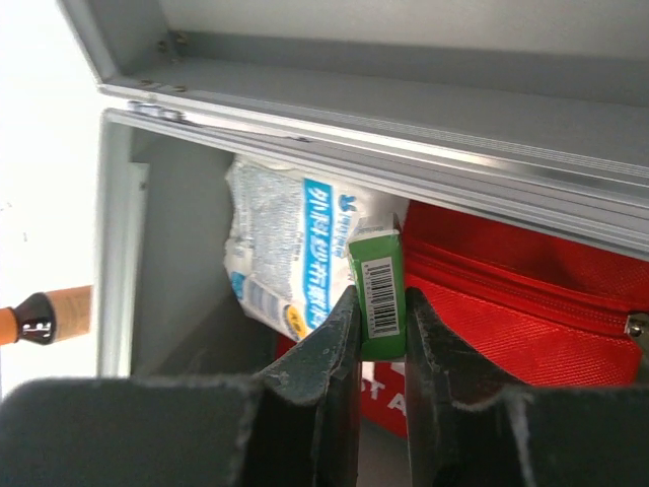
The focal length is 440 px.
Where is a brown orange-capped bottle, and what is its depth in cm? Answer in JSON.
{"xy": [50, 319], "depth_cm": 35.3}
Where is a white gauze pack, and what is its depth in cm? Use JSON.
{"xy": [298, 210], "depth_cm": 20.1}
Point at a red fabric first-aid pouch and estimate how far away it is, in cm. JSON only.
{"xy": [552, 303], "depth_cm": 16.8}
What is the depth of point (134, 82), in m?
0.166
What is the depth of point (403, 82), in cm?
13.4
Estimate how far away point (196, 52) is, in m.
0.184
